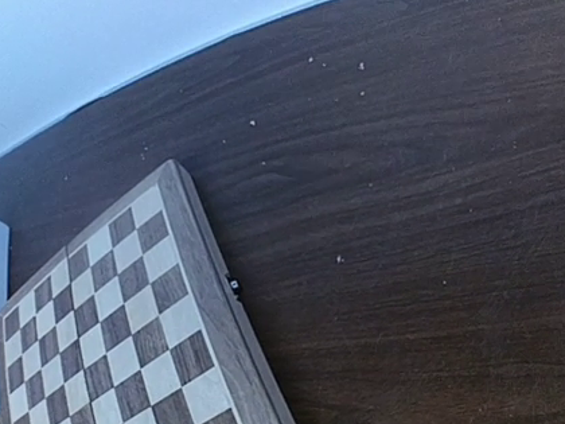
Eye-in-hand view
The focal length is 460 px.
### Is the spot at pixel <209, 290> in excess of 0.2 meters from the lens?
Yes

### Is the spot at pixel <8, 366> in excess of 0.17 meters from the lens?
Yes

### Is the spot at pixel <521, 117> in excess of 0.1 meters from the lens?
Yes

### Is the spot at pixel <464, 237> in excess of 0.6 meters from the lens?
No

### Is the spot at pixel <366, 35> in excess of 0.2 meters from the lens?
Yes

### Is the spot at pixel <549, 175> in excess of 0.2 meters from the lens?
Yes

